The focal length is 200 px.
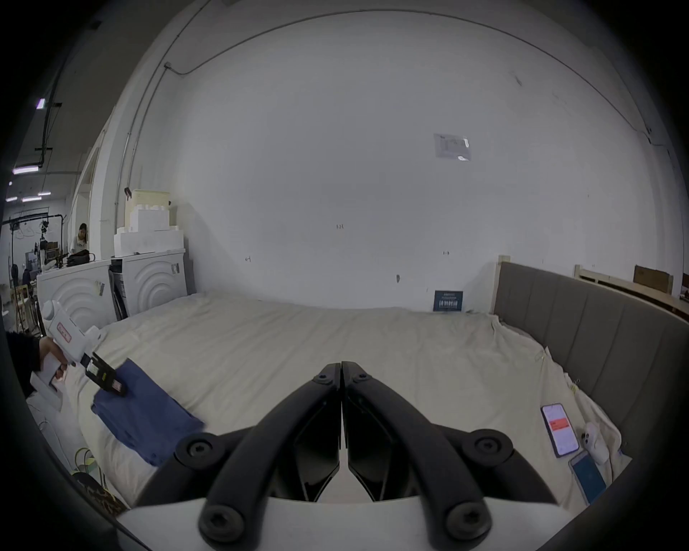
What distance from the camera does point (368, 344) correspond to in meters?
0.721

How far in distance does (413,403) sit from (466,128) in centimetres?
141.3

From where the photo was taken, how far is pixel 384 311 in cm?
107.8

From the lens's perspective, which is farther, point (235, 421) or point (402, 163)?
point (402, 163)

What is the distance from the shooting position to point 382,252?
1113 millimetres

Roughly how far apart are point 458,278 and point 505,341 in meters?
0.508

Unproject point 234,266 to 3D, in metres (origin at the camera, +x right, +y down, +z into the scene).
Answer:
(-0.782, -0.067, 1.312)

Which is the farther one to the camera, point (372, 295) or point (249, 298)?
point (249, 298)

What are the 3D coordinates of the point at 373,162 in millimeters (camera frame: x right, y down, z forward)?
(162, -642, 1034)

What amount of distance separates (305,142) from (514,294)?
1.425 meters

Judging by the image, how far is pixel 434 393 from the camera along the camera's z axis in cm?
43.8

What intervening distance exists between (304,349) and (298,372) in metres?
0.135

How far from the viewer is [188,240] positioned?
1.376 metres

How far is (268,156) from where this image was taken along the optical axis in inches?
44.55

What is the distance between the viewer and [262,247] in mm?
1245

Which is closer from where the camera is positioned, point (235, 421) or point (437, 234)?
point (235, 421)

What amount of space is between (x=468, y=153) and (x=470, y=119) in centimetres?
26.4

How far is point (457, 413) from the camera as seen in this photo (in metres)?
0.357

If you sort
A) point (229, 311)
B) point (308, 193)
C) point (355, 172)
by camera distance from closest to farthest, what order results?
point (229, 311), point (355, 172), point (308, 193)

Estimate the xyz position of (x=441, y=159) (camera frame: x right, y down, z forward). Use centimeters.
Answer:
(54.9, -66.8, 95.6)

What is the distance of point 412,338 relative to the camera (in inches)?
29.54

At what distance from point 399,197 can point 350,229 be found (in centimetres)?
32.9

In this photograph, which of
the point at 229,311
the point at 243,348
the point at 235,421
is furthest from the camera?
the point at 229,311
